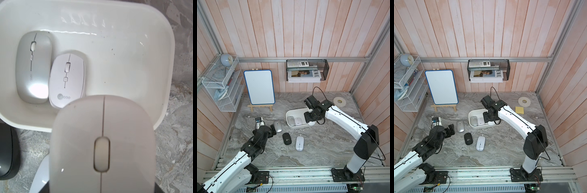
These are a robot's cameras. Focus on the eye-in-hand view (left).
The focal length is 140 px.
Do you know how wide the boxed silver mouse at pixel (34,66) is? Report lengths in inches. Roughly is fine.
My estimate is 2 in.
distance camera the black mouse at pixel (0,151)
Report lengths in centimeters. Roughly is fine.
Close to 24 cm.
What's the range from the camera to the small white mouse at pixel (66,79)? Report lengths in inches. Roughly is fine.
9 in.
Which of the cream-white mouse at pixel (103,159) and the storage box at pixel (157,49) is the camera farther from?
The storage box.
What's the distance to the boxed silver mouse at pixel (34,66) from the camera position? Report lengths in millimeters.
About 224 mm.
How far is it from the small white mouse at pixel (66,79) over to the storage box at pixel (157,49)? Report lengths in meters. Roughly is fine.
About 0.15 m, straight-line.
